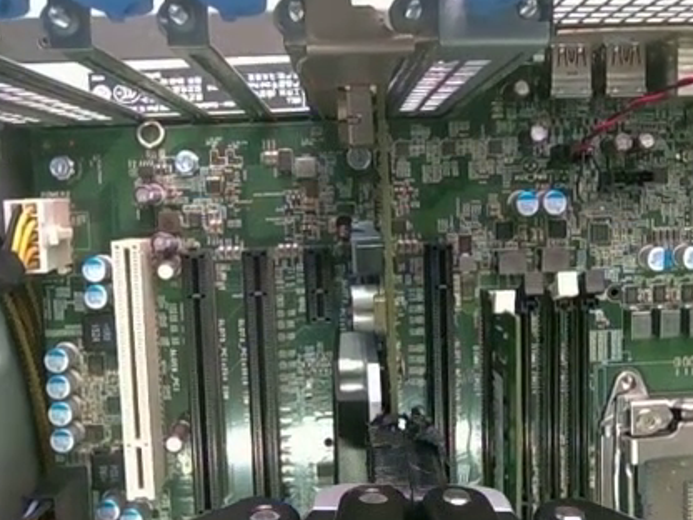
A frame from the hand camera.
I'd like to know the distance between the spot at pixel (x=185, y=424) and the spot at pixel (x=600, y=309). Give it in cm. A rough figure will do. roughly 15 cm
Could you tell me how far apart the spot at pixel (x=182, y=455) and the spot at pixel (x=560, y=204) really are in cm? A rough figure will do. Around 15 cm.
I'd like the distance from the camera to the spot at pixel (x=600, y=309). Give it in cm. A rough figure will do. Its depth is about 23 cm.
